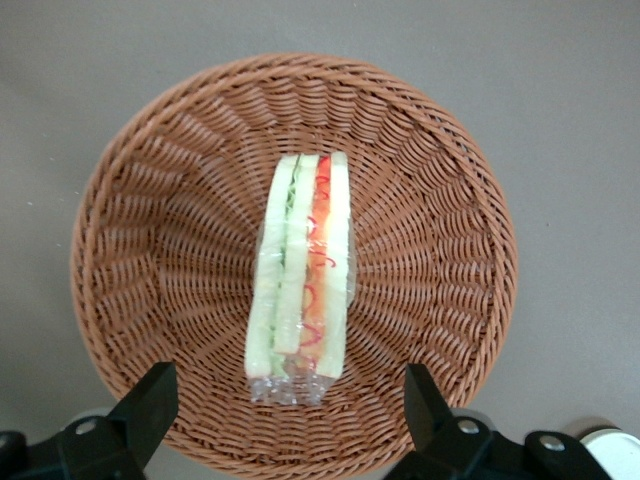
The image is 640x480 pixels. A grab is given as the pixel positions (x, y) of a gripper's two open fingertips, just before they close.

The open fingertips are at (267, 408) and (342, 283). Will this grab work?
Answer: No

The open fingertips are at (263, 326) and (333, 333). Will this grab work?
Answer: No

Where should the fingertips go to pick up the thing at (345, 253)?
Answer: [[222, 330], [374, 329]]

